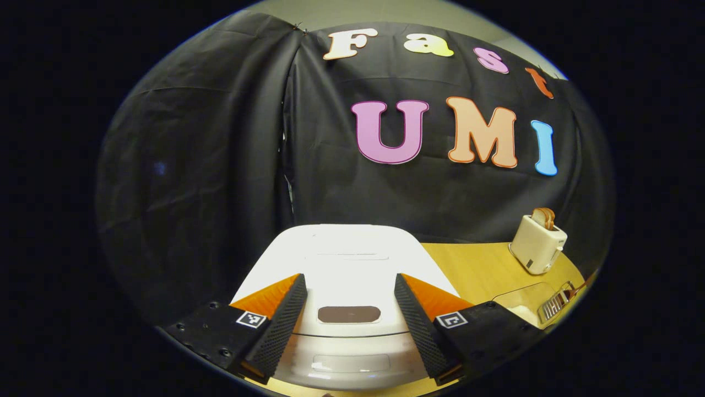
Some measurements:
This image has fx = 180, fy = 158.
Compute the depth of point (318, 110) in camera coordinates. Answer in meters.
The depth is 0.604m.
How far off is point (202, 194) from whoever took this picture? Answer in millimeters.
Its depth is about 377mm.
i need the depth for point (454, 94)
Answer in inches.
It's roughly 17.6in from the lens.
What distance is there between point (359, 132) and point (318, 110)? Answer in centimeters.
19.9cm
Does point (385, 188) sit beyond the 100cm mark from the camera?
nope
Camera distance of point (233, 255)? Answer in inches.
Estimated at 19.6in.
